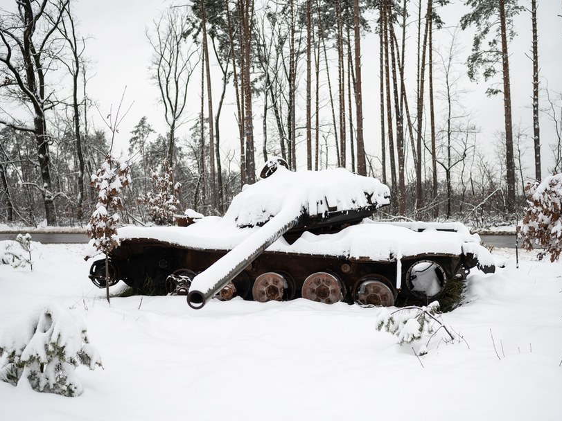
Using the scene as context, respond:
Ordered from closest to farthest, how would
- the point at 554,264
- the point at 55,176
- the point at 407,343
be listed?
1. the point at 407,343
2. the point at 554,264
3. the point at 55,176

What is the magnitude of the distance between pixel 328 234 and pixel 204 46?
14.8 m

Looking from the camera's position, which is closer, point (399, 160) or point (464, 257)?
point (464, 257)

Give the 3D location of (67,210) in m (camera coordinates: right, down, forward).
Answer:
(-13.66, -0.02, 23.63)

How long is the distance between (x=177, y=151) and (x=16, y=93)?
20302 mm

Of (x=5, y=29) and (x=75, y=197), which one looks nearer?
(x=5, y=29)

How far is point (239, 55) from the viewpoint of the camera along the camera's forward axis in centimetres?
1950

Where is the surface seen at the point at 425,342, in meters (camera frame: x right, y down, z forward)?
(1.30, 1.19, 3.21)

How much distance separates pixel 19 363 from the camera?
7.06 feet

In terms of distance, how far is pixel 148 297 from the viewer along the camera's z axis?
521 centimetres

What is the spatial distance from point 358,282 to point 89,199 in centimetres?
2597

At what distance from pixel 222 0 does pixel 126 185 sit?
50.5 ft

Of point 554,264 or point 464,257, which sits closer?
point 464,257

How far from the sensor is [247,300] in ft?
17.3

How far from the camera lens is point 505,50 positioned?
14351 millimetres

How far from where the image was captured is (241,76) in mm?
17018

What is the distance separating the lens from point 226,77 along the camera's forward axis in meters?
23.8

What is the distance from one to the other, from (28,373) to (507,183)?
55.2ft

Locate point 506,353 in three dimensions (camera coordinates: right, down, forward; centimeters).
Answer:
(176, 112, 276)

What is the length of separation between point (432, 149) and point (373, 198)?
556 inches

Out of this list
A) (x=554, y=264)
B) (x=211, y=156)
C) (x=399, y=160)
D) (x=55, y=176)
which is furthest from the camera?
(x=55, y=176)

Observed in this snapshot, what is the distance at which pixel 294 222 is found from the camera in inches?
188

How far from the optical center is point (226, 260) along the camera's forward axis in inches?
139
